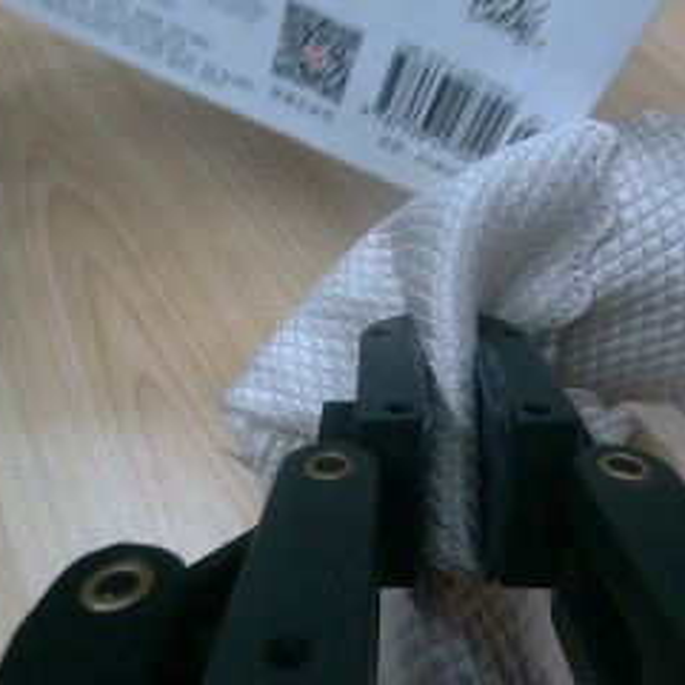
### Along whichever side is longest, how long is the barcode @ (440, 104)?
Around 1.2 inches long.

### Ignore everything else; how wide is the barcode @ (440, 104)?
About 0.6 inches across.

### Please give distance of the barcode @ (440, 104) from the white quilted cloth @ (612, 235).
approx 2.4 inches

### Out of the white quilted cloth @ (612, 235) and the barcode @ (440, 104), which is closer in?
The white quilted cloth is closer.

